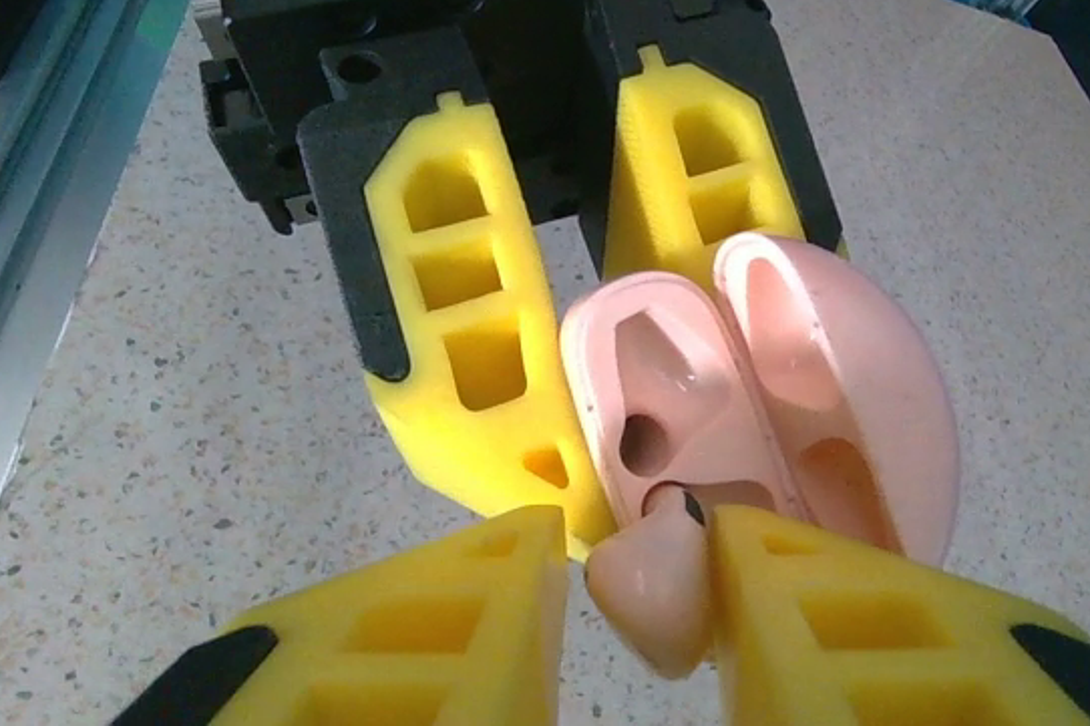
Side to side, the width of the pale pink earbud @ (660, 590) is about 1.3 centimeters.
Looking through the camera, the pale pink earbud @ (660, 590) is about 8.0 centimeters away.
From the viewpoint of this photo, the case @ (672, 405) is 9.9 centimeters away.
